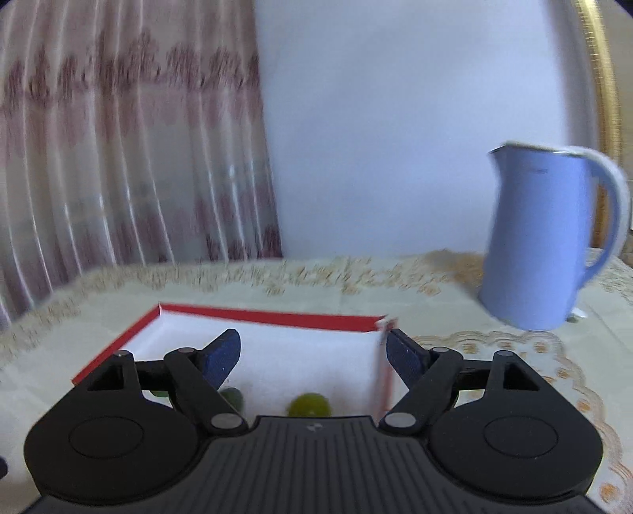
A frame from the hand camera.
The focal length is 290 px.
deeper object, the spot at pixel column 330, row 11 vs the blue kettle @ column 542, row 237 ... The spot at pixel column 330, row 11.
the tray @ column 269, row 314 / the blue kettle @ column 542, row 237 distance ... 33.8 cm.
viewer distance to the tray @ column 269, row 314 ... 34.4 cm.
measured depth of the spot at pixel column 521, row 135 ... 65.9 cm.
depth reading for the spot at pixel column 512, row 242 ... 30.1 cm.
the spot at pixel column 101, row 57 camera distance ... 55.6 cm.
